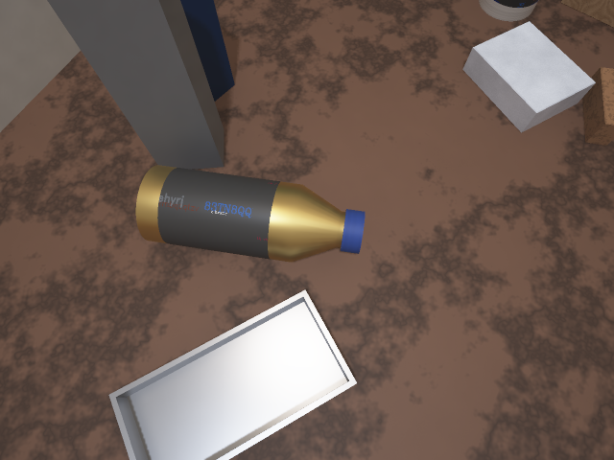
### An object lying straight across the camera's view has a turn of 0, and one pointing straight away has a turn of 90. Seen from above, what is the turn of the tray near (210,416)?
28°

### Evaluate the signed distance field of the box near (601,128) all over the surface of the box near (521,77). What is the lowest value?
5 mm

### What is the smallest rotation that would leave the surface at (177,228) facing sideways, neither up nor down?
35°

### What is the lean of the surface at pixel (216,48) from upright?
0°

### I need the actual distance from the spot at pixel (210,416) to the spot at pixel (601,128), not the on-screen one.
364 mm

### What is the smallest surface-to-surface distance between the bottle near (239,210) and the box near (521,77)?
167 mm

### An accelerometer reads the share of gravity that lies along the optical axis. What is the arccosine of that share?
23°

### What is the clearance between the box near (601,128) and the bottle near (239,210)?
208 mm

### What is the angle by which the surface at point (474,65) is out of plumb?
0°

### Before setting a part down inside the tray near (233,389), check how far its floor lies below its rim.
16 mm

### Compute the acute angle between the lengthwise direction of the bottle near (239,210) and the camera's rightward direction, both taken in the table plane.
9°

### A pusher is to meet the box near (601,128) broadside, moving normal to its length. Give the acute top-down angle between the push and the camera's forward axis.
78°

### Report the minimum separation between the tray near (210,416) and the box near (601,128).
269 mm

